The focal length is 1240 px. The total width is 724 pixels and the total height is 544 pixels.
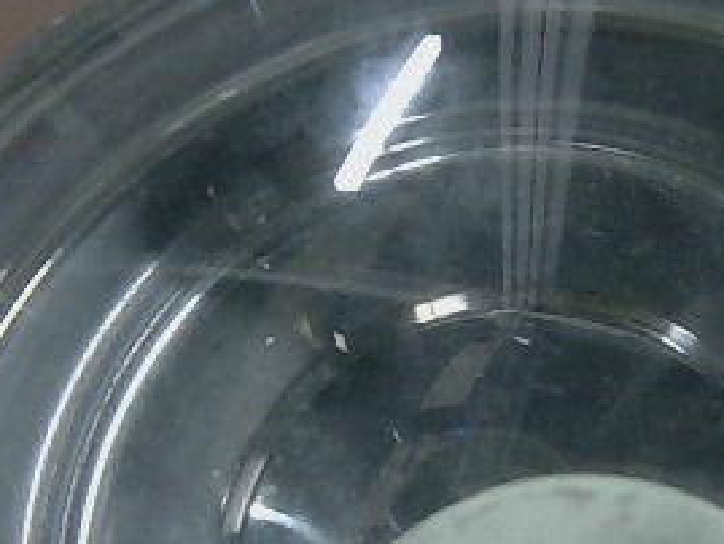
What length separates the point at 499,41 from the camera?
0.198 m

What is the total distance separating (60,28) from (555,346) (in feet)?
0.438

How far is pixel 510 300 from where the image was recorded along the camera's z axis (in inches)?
10.58

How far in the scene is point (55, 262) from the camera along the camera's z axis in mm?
201

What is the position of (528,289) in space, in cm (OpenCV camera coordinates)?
(3.6, 0.4, 26.6)

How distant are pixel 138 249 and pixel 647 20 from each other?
90 mm

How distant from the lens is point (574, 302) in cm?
26.6

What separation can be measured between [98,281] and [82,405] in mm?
28

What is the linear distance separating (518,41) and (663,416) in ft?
0.346

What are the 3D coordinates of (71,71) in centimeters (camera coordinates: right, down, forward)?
(-4.2, -2.9, 18.6)

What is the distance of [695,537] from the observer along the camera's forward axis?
0.142 metres

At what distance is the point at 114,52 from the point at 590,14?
72mm

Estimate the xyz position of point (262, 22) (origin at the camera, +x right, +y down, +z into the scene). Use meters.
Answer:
(-0.014, -0.037, 0.189)

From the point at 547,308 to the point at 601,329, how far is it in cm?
1.3

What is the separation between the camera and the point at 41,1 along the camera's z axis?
0.321 m

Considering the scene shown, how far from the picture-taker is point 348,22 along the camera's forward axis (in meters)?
0.191

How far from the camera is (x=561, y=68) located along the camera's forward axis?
8.03 inches

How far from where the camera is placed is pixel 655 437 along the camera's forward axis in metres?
0.267
